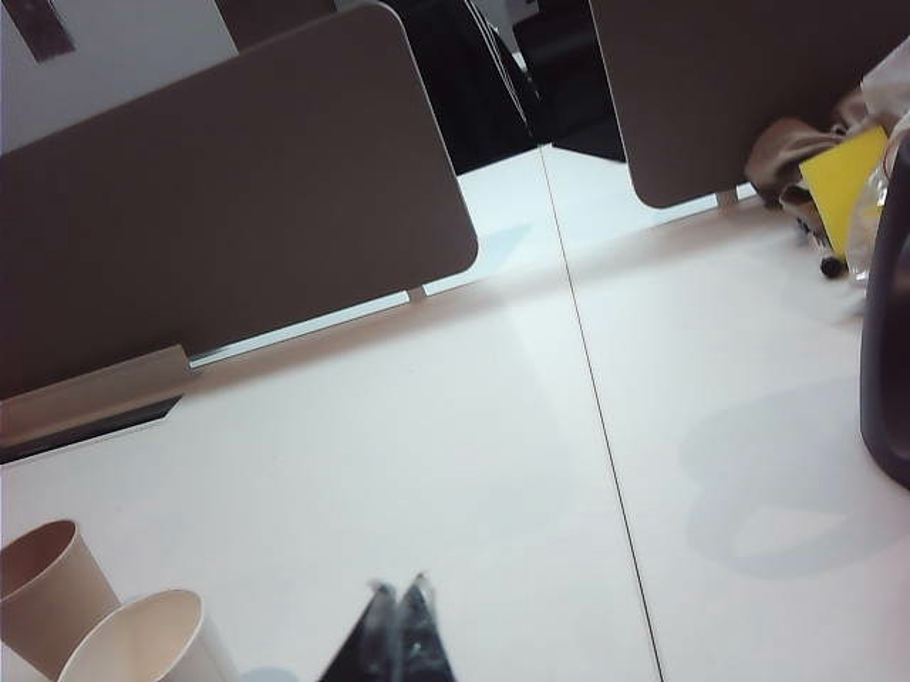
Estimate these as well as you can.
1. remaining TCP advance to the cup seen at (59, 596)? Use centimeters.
About 18.4cm, forward only.
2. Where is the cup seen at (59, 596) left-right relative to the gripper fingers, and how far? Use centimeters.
About 23.8cm to the left, I think.
